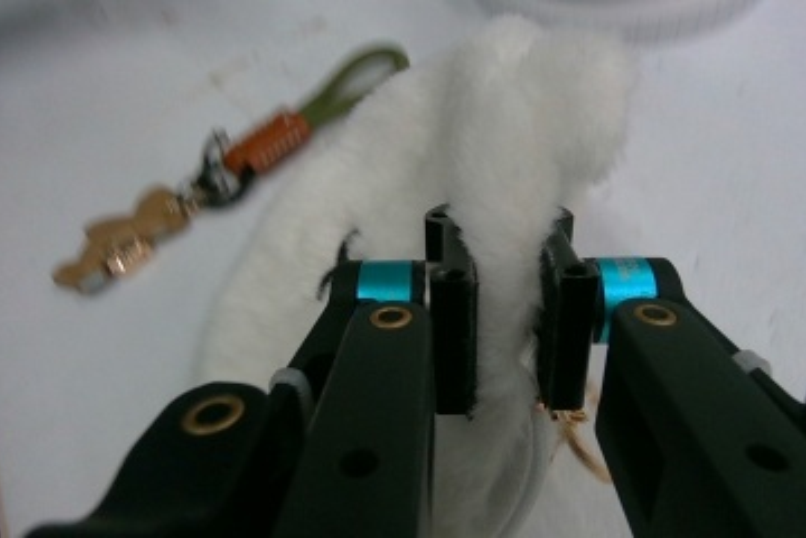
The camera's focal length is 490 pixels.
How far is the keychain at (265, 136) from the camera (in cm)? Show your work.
Real size ≈ 18.0 cm
Endpoints: (63, 285), (388, 47)
Size in pixels = √((388 - 63)² + (285 - 47)²) = 403 px
Depth = focal length × real size / size in pixels = 490 × 18.0 / 403 = 21.9 cm
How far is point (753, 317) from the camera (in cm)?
15.2
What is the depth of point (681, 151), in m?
0.194
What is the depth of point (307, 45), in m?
0.276
